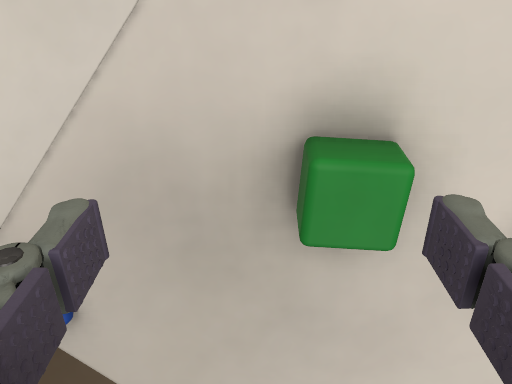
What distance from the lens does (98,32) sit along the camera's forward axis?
197 millimetres

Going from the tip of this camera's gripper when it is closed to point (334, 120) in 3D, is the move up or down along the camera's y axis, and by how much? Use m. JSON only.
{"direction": "up", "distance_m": 0.048}

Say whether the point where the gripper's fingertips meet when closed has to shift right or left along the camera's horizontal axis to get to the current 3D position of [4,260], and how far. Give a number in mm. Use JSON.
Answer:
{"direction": "left", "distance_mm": 65}

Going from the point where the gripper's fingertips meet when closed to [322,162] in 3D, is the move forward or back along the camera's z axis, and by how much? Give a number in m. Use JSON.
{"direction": "forward", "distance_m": 0.053}

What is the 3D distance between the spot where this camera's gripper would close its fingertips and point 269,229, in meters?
0.11

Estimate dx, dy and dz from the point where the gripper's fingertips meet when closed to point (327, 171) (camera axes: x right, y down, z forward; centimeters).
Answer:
(3.0, -2.0, 5.3)

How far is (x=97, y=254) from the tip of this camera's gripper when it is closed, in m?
0.05

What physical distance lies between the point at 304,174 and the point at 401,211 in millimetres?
50

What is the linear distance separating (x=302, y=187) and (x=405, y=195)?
0.05 meters

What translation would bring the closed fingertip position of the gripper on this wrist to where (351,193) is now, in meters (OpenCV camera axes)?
(0.042, -0.010, 0.058)

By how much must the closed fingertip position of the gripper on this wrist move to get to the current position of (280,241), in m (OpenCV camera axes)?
(0.012, 0.019, 0.116)

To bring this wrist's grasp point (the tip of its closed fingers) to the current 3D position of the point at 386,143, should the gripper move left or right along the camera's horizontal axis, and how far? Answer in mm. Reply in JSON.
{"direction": "right", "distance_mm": 63}

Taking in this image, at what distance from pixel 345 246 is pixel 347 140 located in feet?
0.18

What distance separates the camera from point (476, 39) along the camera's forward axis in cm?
19.6

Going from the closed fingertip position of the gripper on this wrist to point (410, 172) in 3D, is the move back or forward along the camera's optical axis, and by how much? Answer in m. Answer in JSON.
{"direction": "forward", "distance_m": 0.053}

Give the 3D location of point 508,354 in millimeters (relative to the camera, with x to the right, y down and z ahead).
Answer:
(58, 37, 96)

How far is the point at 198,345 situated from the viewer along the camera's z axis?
11.85 inches

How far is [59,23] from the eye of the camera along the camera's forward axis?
0.20m

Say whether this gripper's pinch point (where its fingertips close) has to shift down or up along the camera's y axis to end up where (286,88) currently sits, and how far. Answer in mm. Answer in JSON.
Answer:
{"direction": "up", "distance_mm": 62}

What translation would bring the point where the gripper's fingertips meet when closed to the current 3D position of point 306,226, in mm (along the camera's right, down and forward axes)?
(22, 6, 69)
